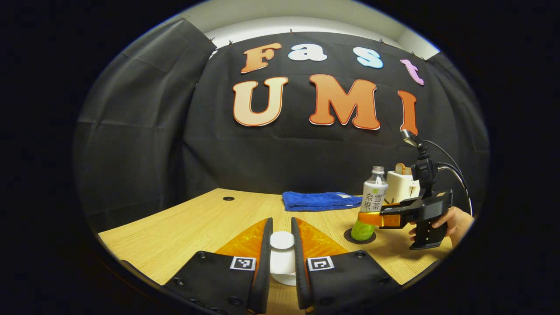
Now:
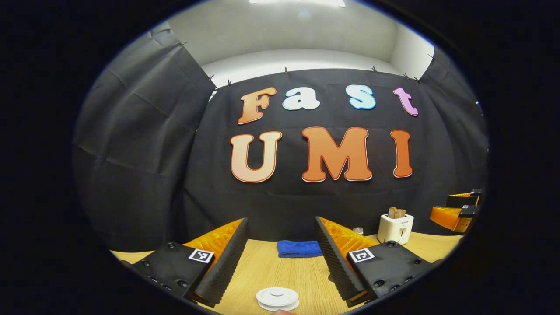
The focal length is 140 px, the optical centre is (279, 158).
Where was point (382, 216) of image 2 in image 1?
[389, 172]
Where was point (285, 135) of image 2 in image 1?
[291, 80]
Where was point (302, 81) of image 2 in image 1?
[308, 39]
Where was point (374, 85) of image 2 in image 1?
[381, 51]
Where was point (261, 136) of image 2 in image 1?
[266, 81]
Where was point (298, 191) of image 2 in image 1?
[305, 134]
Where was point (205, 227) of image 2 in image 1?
[205, 183]
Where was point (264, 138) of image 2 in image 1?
[269, 83]
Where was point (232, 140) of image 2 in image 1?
[234, 87]
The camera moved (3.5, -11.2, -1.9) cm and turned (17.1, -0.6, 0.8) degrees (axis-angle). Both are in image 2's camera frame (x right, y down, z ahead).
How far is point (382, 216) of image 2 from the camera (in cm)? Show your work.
In image 1: (389, 172)
Lens distortion: too large to triangulate
Depth ≈ 48.4 cm
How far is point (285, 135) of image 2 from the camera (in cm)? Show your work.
In image 1: (291, 80)
Lens distortion: too large to triangulate
Depth ≈ 77.9 cm
